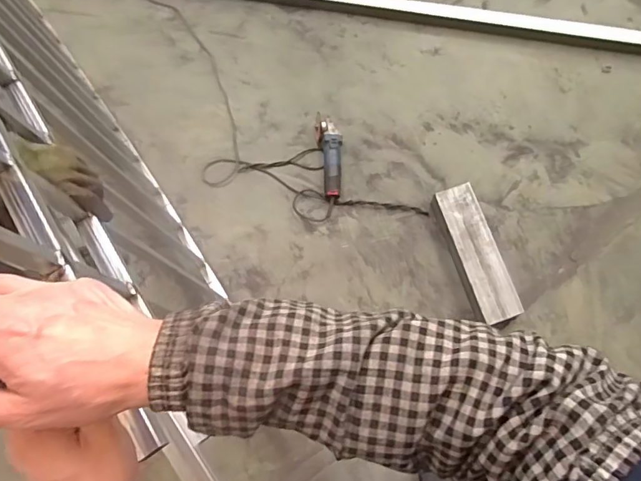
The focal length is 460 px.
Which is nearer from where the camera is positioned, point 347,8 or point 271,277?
point 271,277

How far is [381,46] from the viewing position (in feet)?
5.35

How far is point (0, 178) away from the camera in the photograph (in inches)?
20.72

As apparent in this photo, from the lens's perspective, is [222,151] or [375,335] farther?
[222,151]

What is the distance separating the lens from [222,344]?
0.28 meters

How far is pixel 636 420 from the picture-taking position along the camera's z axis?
24.9cm

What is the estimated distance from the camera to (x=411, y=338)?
290 millimetres

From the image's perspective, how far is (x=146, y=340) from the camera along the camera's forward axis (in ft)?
0.97

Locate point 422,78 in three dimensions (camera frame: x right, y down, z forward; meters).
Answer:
(0.356, -0.562, 1.585)

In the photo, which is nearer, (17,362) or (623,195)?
(17,362)

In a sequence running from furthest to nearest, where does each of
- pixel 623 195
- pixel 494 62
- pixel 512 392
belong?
pixel 494 62, pixel 623 195, pixel 512 392

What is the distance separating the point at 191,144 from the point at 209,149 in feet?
0.23

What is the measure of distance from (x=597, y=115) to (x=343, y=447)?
163.3 cm

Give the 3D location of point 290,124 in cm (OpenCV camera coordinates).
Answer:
(-10.0, -39.5, 157.5)

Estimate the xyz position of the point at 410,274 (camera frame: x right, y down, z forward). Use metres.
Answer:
(0.274, 0.104, 1.379)

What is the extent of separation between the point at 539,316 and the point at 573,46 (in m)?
0.96

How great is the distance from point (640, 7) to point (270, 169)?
1.41 m

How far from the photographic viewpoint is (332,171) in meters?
1.47

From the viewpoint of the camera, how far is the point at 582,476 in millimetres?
234

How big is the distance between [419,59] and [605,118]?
25.84 inches

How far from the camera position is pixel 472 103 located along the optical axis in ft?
5.05

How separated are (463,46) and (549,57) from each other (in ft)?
0.99

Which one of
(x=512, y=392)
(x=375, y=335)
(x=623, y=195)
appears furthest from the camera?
(x=623, y=195)
